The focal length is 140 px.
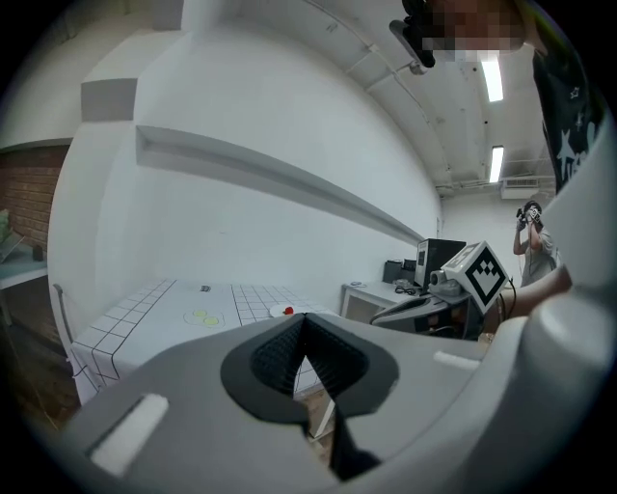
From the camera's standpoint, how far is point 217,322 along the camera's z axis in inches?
14.38

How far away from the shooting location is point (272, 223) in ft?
2.86

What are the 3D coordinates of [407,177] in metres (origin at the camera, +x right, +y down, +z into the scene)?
(1.468, -0.998, 1.759)

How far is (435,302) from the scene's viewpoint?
14.8 cm

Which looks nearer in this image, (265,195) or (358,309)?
(265,195)

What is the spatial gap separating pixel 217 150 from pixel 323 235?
0.88 meters

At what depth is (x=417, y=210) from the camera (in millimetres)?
1996

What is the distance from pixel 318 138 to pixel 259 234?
29.62 inches

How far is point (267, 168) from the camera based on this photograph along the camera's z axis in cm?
80.9

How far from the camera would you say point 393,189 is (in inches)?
57.36

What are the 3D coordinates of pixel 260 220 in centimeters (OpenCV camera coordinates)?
(-27.1, -14.8, 83.2)

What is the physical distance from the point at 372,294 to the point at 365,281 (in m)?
0.46

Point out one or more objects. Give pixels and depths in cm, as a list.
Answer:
- strawberry (286, 310): 51.7 cm

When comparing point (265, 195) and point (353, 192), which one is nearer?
point (265, 195)

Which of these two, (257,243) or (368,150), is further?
(368,150)

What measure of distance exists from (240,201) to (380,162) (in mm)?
1404

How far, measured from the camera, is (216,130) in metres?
0.52

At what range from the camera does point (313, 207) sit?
3.391 ft
